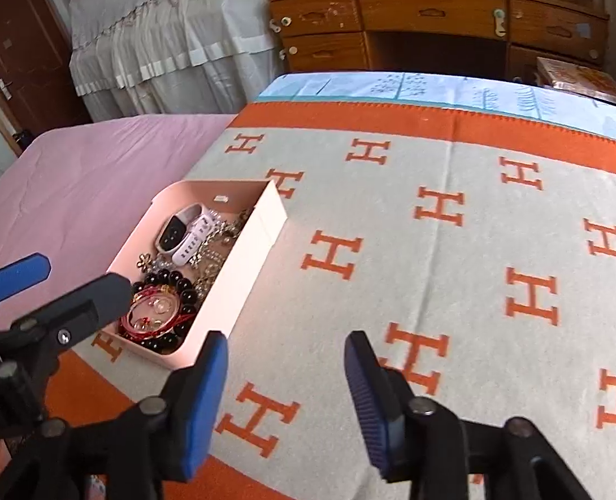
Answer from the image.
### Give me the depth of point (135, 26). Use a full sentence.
The depth of point (135, 26) is 125.5 centimetres.

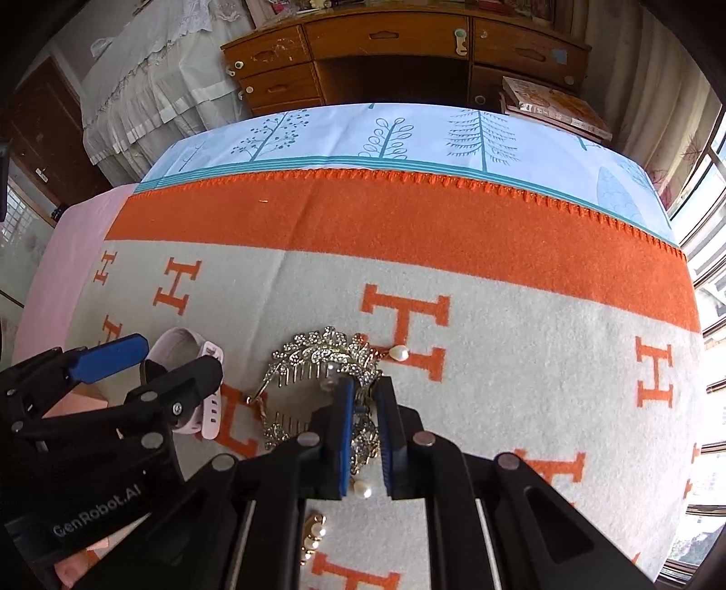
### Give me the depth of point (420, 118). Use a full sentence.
The depth of point (420, 118) is 20.9 centimetres.

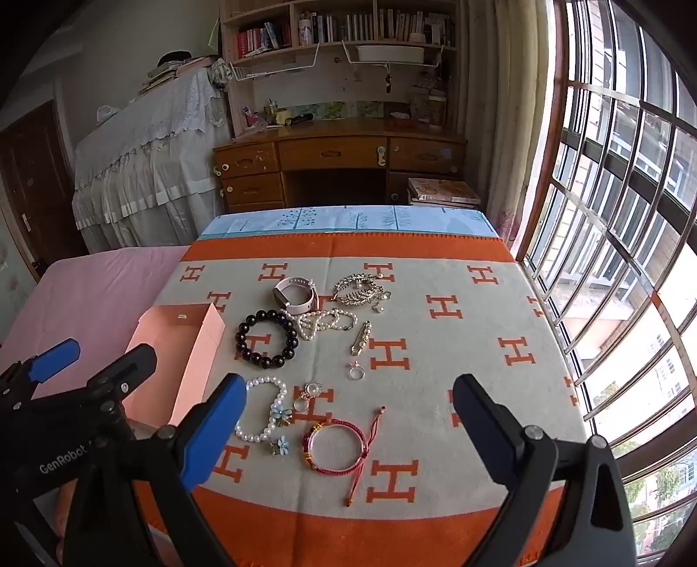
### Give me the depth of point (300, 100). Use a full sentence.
The depth of point (300, 100) is 125.2 centimetres.

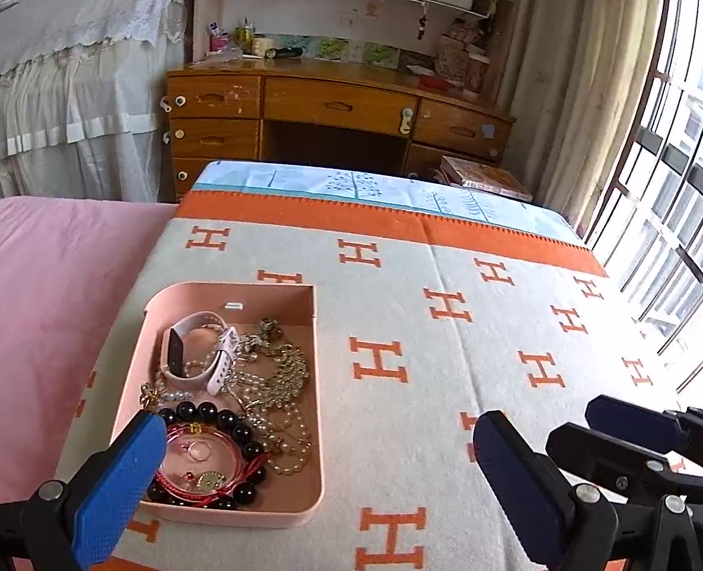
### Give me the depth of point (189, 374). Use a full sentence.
The depth of point (189, 374) is 25.9 centimetres.

